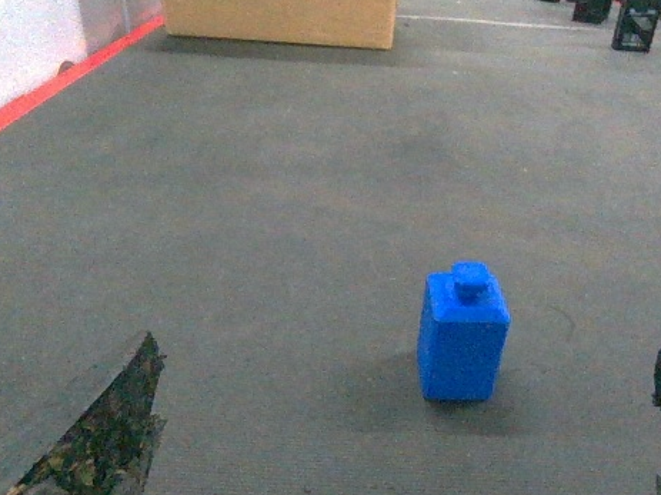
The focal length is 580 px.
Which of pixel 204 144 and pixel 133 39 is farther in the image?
pixel 133 39

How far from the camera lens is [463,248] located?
1.716ft

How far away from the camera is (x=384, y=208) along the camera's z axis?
1.922ft

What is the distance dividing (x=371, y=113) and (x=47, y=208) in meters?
0.45

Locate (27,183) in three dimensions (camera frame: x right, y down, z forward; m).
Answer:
(-0.318, -0.068, 0.623)

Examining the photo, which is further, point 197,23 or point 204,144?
point 197,23

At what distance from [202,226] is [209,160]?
0.497 feet

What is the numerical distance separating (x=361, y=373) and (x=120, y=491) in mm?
317

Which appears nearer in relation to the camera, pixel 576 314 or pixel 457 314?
pixel 457 314

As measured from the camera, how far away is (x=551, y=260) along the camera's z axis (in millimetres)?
509

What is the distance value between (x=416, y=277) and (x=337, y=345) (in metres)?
0.11

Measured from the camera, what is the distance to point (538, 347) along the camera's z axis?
1.357 feet

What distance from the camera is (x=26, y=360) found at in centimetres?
40.3

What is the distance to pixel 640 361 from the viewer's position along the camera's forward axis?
1.323 ft

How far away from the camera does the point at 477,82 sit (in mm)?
970

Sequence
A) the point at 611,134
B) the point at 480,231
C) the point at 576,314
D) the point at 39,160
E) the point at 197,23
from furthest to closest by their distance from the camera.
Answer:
the point at 197,23, the point at 611,134, the point at 39,160, the point at 480,231, the point at 576,314

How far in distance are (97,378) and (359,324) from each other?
355 mm

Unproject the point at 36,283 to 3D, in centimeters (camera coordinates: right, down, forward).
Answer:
(-23.5, 2.8, 47.6)

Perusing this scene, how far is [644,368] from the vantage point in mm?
397

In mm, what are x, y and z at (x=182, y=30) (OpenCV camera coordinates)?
(-293, -431, 1146)

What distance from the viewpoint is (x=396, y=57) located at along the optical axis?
3.562 ft

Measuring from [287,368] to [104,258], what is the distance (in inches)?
8.23

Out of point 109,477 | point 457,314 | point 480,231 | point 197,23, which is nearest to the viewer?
point 109,477
